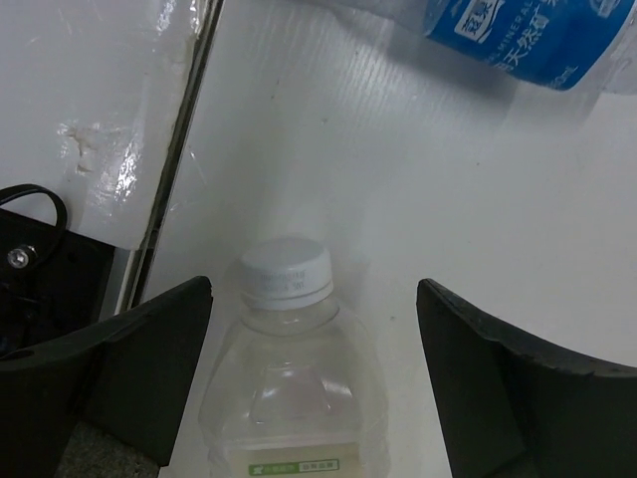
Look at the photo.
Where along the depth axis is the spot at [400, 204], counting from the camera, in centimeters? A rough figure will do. 20
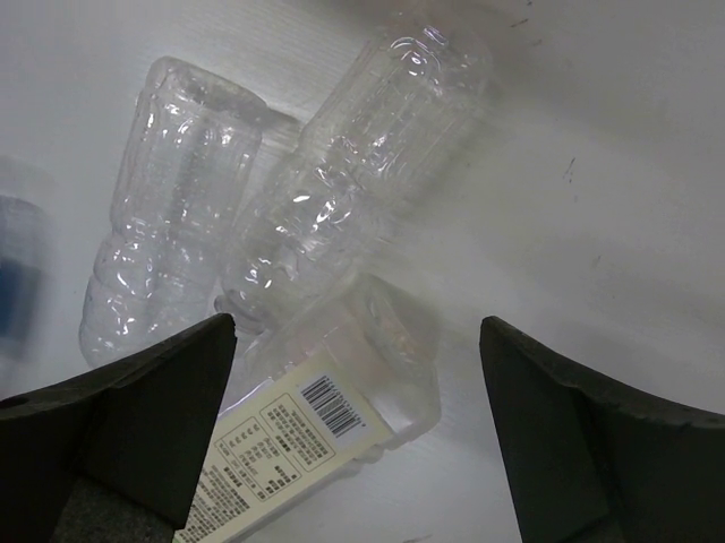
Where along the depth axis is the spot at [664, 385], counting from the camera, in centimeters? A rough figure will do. 26
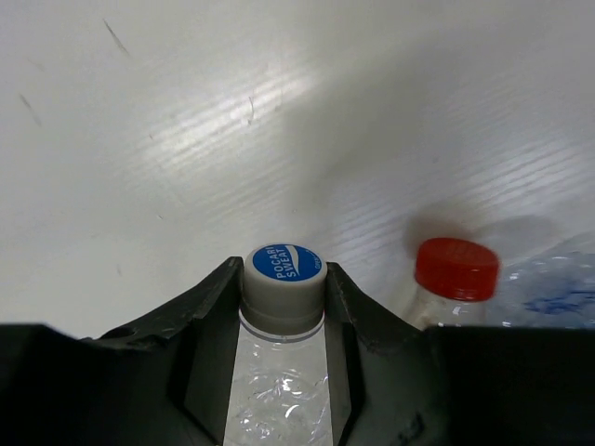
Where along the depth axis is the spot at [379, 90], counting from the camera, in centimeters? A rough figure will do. 18
